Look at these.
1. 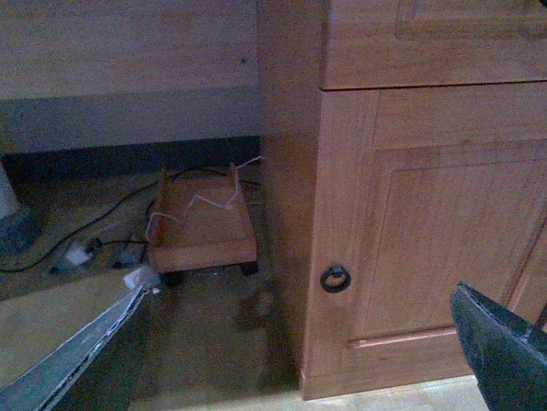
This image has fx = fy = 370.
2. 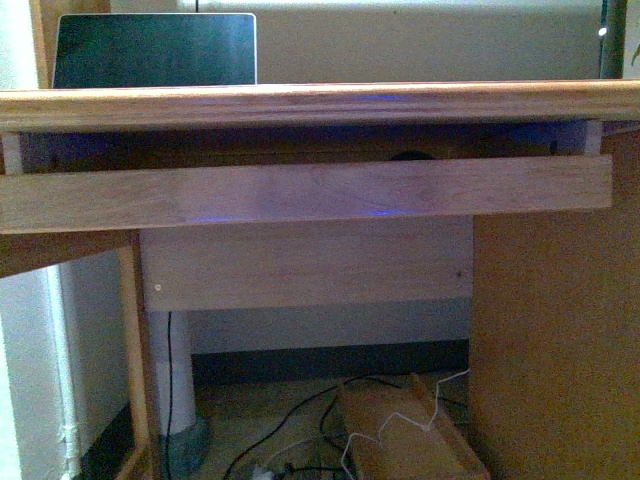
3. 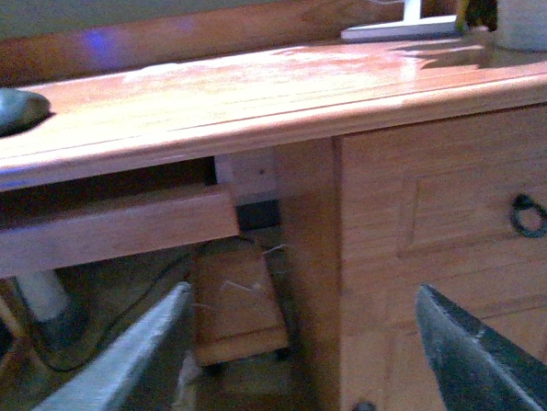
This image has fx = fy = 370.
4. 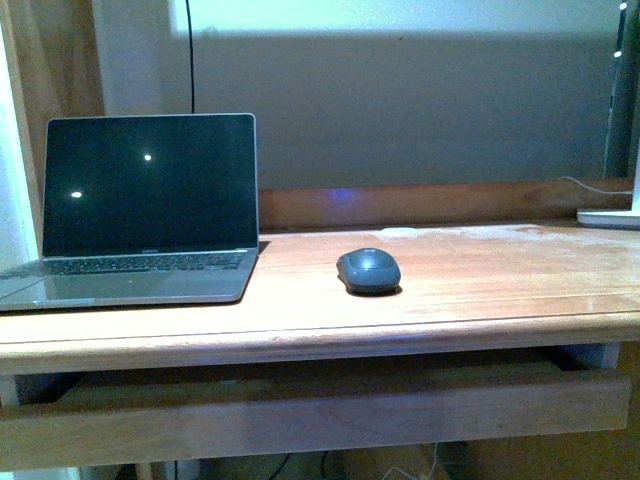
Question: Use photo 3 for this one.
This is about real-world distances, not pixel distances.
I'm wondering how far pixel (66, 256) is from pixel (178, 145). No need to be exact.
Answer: 15 centimetres

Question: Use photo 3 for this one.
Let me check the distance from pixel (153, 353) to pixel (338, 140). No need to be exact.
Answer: 29 centimetres

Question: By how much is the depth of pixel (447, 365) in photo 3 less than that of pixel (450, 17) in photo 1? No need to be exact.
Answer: 25 centimetres

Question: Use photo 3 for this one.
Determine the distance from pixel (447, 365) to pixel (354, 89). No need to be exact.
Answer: 31 centimetres

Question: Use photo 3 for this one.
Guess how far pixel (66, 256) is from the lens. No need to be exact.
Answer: 32 centimetres

